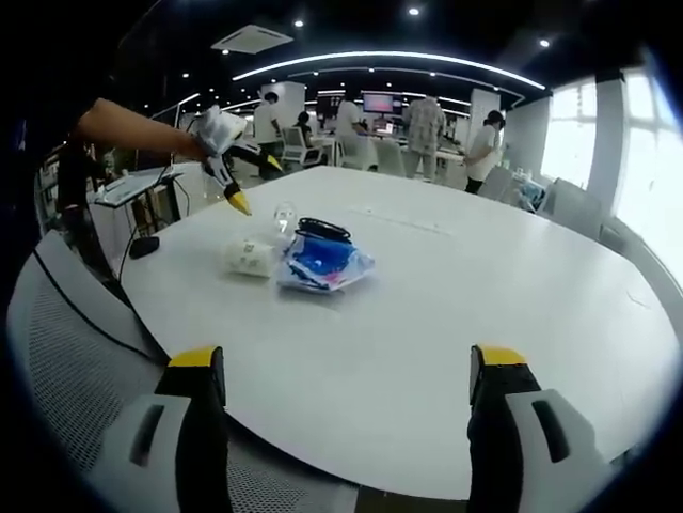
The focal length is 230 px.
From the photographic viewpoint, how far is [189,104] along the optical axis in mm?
4295

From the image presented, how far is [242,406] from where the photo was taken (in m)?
0.178

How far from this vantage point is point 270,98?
303.0 centimetres

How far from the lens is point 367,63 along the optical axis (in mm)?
3821

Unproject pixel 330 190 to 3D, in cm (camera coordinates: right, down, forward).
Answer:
(-5.8, -22.8, 81.8)

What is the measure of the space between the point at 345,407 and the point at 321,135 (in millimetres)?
3870

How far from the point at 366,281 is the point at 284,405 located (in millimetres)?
240

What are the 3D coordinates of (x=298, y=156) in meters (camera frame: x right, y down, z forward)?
(-0.677, -1.355, 2.956)

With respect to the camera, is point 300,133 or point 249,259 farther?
point 300,133

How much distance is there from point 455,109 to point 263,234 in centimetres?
588.0

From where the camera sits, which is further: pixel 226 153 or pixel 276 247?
pixel 276 247

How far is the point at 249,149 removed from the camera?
0.384 m

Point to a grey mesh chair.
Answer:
[75,343]

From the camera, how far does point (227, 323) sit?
10.87 inches

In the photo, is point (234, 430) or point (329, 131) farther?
point (329, 131)

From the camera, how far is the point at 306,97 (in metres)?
5.097

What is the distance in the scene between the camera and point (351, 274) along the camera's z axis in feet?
1.100

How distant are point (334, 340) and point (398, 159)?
2033 millimetres
